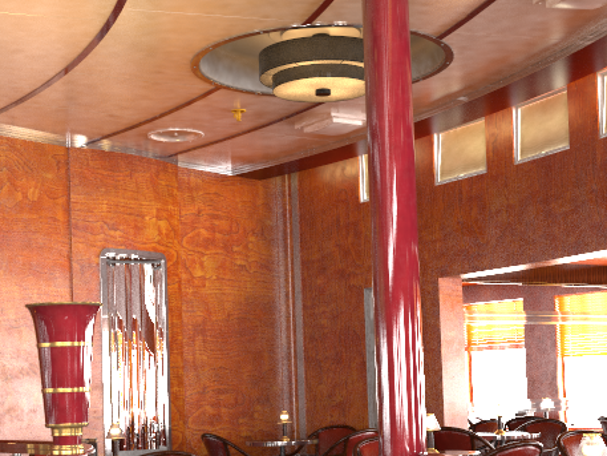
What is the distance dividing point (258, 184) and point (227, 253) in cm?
84

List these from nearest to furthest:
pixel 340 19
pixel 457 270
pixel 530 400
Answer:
pixel 340 19
pixel 457 270
pixel 530 400

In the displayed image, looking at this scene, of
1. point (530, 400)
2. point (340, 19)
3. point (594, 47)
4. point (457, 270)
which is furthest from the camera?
point (530, 400)

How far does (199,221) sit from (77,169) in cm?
146

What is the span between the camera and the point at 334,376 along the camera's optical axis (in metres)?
11.0

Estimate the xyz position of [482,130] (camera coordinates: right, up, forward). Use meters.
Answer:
(1.46, 0.79, 9.71)

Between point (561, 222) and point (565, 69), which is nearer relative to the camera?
point (565, 69)

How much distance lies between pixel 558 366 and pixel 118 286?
4140 mm

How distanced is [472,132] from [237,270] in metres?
2.59

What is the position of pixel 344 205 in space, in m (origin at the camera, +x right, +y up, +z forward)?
(0.38, 0.21, 11.04)

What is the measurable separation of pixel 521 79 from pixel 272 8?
2178mm

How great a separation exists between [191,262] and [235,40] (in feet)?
12.5

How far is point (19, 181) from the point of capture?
9.13 m

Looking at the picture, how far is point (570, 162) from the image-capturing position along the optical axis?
28.5 ft

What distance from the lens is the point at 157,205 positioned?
10110 mm

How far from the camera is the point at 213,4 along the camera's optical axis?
637 centimetres

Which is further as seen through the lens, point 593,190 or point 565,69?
point 593,190

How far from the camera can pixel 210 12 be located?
650cm

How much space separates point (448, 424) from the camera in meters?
9.85

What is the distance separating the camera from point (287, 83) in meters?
7.36

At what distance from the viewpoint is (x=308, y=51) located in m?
7.19

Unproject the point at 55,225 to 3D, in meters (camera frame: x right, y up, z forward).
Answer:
(-1.96, 0.02, 9.35)

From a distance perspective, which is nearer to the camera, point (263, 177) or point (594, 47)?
point (594, 47)
